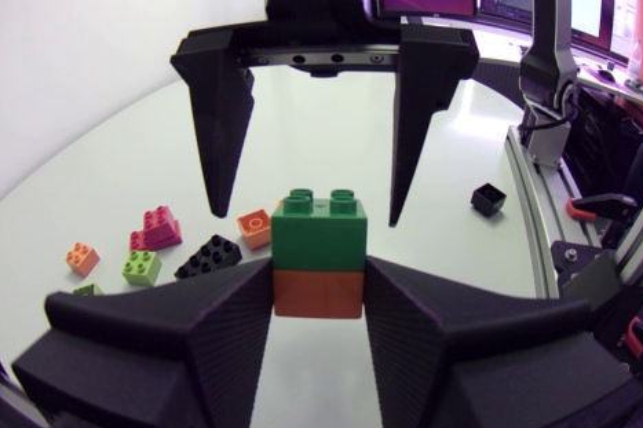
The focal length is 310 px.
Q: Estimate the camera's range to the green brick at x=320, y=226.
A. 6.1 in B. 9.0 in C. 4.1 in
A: C
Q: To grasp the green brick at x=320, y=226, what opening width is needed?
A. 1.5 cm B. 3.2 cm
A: B
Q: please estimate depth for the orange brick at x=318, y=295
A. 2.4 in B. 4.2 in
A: B
